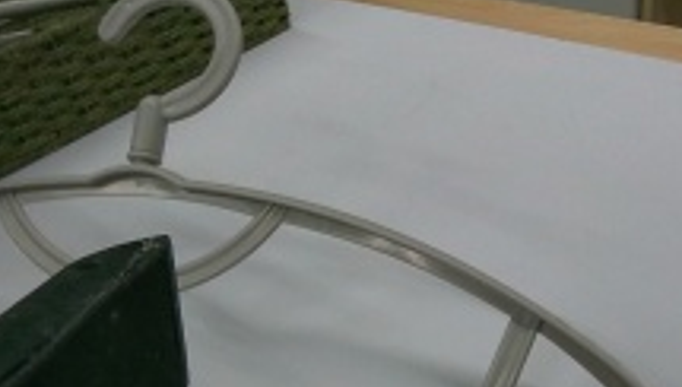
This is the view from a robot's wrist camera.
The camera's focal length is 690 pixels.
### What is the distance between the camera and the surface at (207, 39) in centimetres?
~55.2 centimetres

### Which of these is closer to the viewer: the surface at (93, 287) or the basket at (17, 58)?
the surface at (93, 287)

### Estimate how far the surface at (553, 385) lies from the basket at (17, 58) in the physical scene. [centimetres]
~38.7 centimetres

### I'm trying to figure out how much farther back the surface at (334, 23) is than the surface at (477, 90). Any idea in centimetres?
~14.1 centimetres

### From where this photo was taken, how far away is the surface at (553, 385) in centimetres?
~25.6 centimetres

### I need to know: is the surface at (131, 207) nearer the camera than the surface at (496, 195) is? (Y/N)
N

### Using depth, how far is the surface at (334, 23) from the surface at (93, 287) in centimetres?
~53.8 centimetres

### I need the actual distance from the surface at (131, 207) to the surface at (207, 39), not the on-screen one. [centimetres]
~18.3 centimetres

